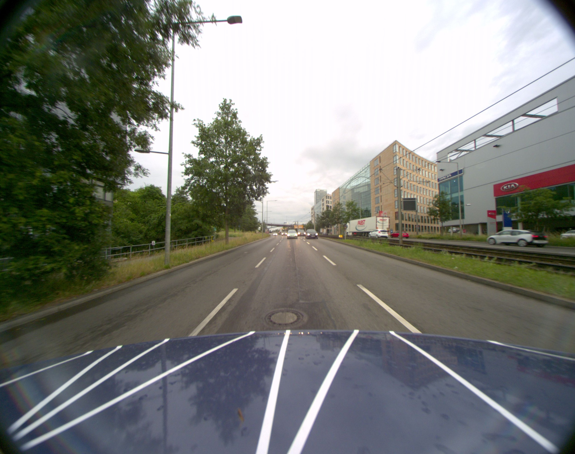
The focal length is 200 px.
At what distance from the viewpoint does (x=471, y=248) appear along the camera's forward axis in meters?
14.4

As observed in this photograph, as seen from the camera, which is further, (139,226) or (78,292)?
(139,226)

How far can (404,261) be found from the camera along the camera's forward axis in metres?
8.76

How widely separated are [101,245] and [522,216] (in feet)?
110

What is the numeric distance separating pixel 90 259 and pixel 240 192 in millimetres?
13813

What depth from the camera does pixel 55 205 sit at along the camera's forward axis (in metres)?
4.30

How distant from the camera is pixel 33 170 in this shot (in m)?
3.98

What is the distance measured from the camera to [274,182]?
19.0 m

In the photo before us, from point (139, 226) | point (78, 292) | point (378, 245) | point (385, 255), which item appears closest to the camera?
point (78, 292)

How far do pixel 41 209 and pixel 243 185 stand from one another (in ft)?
46.5

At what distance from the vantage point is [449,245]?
16.4 m

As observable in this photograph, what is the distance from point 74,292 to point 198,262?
5241 mm

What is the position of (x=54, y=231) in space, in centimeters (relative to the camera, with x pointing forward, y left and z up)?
(455, 527, -6)

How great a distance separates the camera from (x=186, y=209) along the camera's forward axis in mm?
28781

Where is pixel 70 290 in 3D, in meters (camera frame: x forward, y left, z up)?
(4.94, 5.33, -1.50)

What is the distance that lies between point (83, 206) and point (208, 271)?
4.56 metres

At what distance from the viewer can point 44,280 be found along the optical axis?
3874mm

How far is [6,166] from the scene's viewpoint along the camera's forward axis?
350cm

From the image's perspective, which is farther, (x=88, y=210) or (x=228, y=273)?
(x=228, y=273)

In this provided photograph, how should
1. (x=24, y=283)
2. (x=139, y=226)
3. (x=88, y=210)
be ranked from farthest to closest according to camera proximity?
(x=139, y=226) > (x=88, y=210) > (x=24, y=283)

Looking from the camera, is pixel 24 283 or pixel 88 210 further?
pixel 88 210

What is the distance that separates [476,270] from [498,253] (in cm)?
898

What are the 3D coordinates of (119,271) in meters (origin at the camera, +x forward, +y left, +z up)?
(6.21, 5.19, -1.30)
